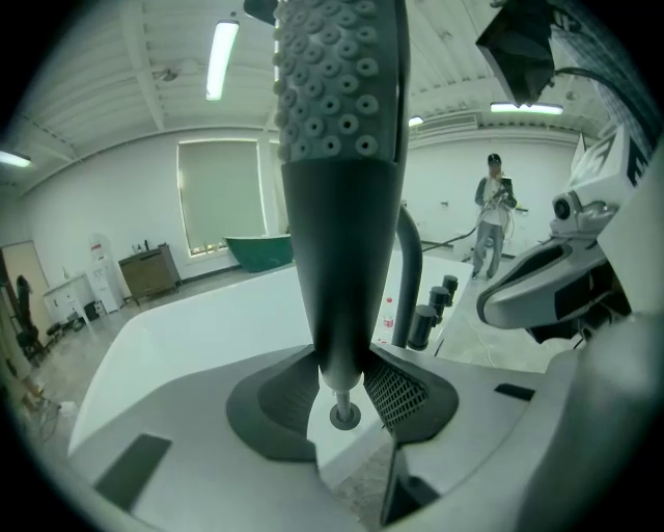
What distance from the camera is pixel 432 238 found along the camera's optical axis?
368.4 cm

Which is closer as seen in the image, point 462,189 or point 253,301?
point 253,301

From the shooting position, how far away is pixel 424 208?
3.616 m

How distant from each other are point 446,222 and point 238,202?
185.41 inches

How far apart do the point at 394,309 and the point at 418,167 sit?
4.044 metres

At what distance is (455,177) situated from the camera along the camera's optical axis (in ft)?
9.095

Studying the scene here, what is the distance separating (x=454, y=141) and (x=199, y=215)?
5528 mm

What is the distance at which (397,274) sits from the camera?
1.017 m

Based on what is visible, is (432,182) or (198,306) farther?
(432,182)

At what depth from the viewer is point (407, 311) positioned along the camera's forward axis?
0.195 metres

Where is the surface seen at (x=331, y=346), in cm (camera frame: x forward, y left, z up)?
(9.3, 0.3, -5.4)

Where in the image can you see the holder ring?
(344, 418)

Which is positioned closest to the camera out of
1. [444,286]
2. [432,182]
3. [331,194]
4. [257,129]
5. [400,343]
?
[331,194]

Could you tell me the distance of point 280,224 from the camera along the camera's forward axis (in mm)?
3371

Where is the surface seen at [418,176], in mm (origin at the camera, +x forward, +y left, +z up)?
(3453, -2114, 2217)

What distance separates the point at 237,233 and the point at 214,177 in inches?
47.78

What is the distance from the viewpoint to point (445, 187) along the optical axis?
9.960 ft

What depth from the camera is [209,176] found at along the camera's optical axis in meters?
2.259
